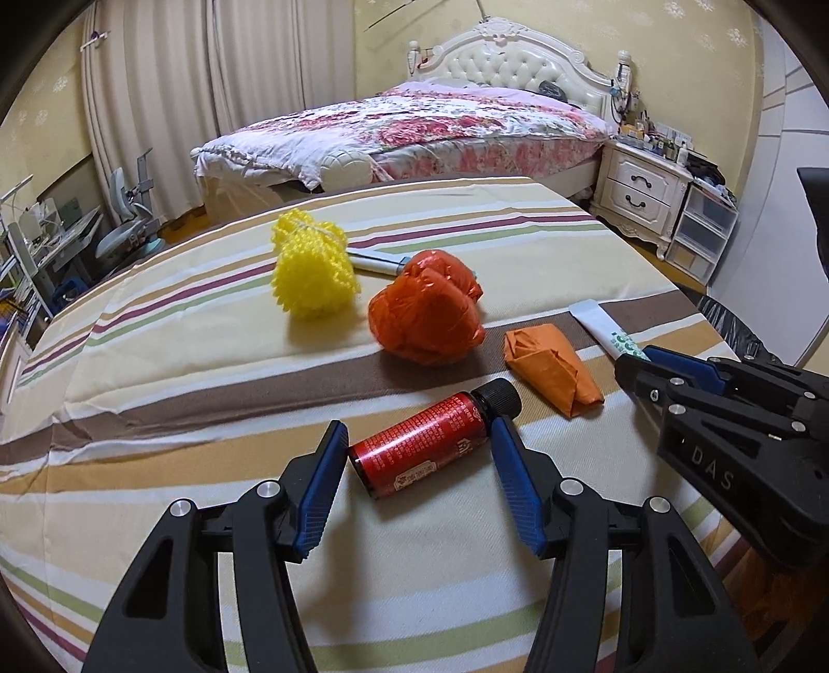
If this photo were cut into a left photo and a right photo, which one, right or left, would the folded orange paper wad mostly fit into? Right.
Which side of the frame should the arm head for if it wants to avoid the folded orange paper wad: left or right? Left.
